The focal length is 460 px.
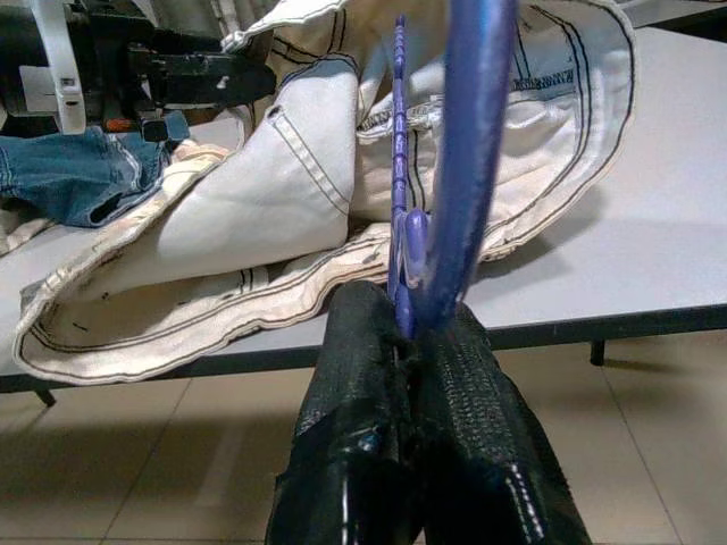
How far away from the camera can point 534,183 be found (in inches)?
11.13

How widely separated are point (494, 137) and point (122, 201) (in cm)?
61.8

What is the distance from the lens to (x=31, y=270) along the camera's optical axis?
45.1 cm

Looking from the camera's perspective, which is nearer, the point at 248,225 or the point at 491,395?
the point at 491,395

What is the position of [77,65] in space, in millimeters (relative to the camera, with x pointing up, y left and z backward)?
(104, 148, -233)

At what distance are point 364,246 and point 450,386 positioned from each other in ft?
0.759

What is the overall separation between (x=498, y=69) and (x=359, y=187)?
231 millimetres

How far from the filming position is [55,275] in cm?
25.3

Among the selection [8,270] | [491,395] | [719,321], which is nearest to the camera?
[491,395]

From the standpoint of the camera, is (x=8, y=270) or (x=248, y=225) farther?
(x=8, y=270)

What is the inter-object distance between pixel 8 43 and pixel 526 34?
26.7 cm

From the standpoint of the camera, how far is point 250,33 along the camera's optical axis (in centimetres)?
25.8

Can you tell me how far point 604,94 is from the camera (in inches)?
10.15

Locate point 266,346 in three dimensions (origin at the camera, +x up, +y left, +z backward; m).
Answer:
(-0.045, 0.056, -0.259)

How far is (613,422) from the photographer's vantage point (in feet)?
2.938

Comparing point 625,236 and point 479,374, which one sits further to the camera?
point 625,236

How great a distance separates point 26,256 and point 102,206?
97 millimetres

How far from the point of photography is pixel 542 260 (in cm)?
27.3

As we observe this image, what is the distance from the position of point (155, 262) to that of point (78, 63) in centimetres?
11.3

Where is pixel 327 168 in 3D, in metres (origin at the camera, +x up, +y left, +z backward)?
(0.058, 0.022, -0.266)

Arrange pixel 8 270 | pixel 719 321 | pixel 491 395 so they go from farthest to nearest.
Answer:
1. pixel 8 270
2. pixel 719 321
3. pixel 491 395

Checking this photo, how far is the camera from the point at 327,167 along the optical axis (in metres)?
0.266

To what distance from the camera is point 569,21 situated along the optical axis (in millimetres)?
250
